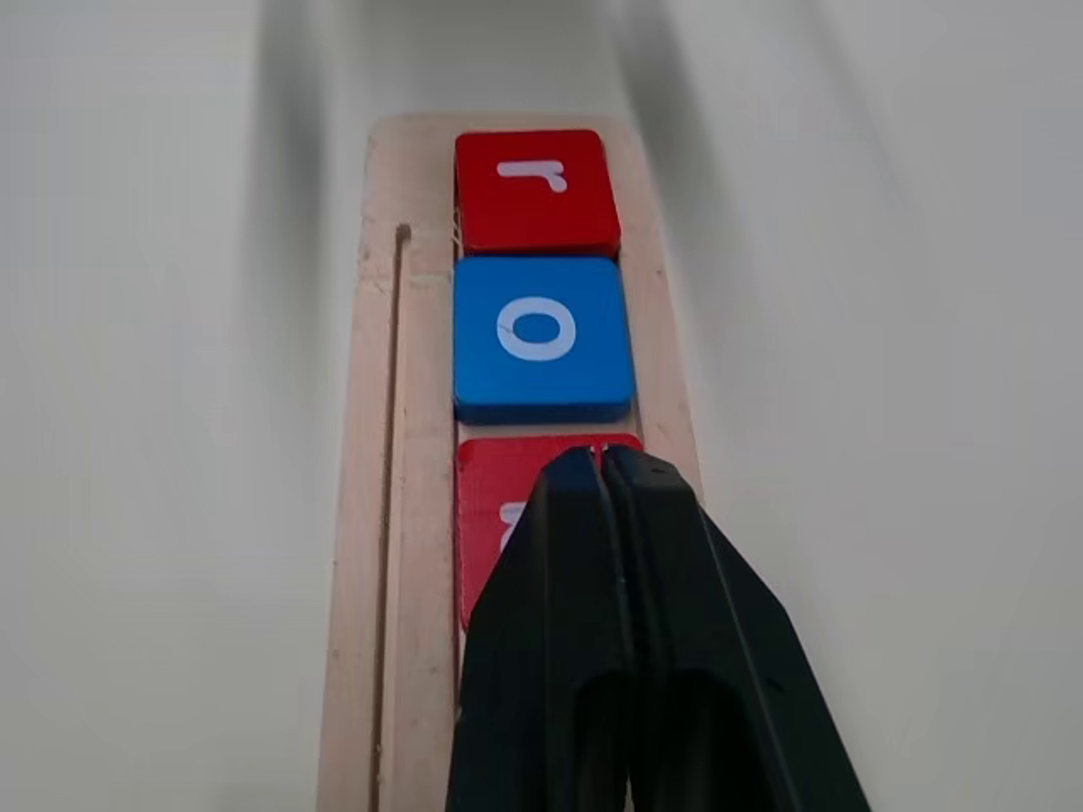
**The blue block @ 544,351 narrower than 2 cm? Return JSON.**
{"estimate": false}

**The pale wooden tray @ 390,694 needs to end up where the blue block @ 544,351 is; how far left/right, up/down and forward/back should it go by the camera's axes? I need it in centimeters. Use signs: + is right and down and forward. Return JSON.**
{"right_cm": 2.4, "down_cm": -5.4, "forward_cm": 2.0}

